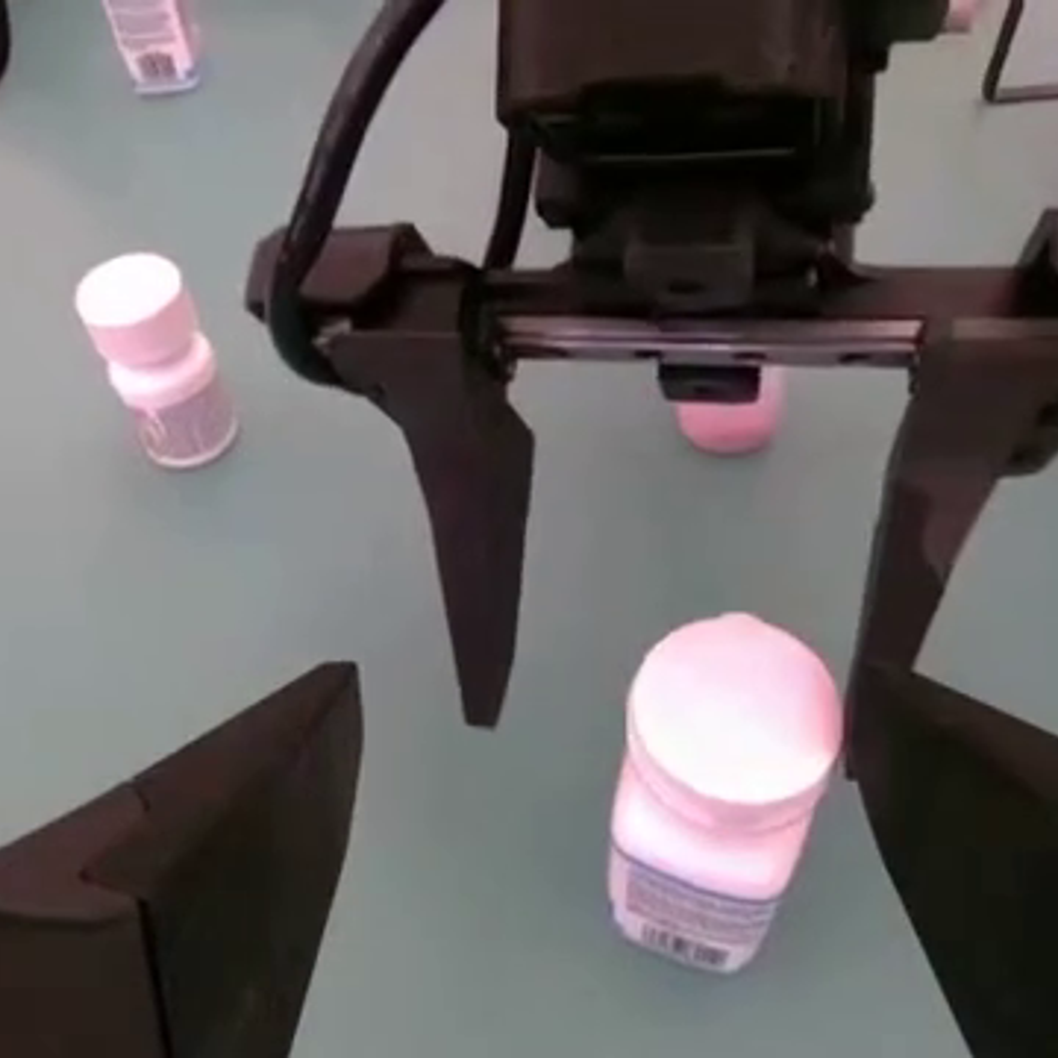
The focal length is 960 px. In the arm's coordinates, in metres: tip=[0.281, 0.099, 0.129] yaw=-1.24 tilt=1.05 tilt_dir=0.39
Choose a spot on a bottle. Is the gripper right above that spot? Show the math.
Bottle: at (724, 792)
Spot straight below the gripper: (617, 1005)
Error right in the image ≈ 0.020 m
Error up in the image ≈ 0.015 m
Image right, in the arm's axes = (cos(yaw), sin(yaw)) = (cos(-1.24), sin(-1.24)) = (0.325, -0.946)
Image up, in the arm's axes = (-sin(yaw), cos(yaw)) = (0.946, 0.325)
Move = error right · image right + error up · image up = 0.020 · (0.325, -0.946) + 0.015 · (0.946, 0.325) = (0.021, -0.014) m
Goal = tip + move = (0.281, 0.099) + (0.021, -0.014) = (0.302, 0.085) m
Length of the move = √(0.021² + (-0.014)²) = 0.025 m
Lined up (within 0.02 m)? 0.025 ≥ 0.02, so no
